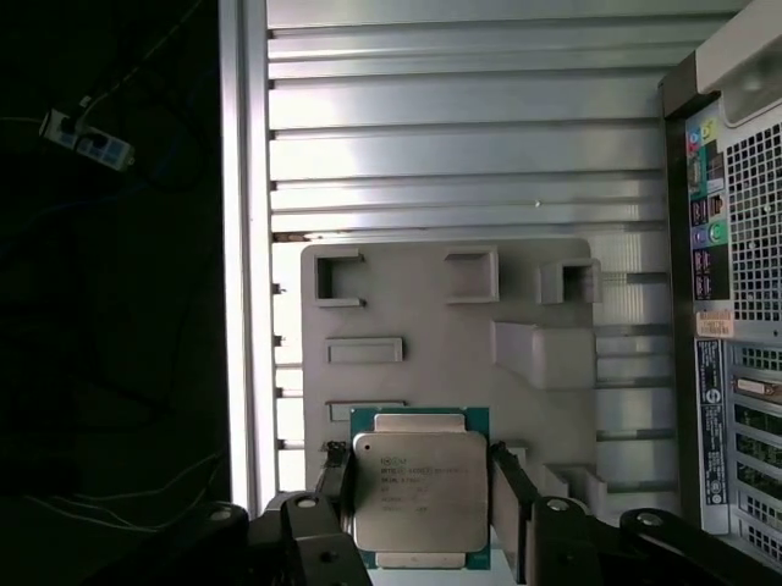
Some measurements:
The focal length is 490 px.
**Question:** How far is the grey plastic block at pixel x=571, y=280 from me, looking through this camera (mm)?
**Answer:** 349 mm

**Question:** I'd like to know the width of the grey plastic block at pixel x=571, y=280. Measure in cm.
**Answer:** 4.3 cm

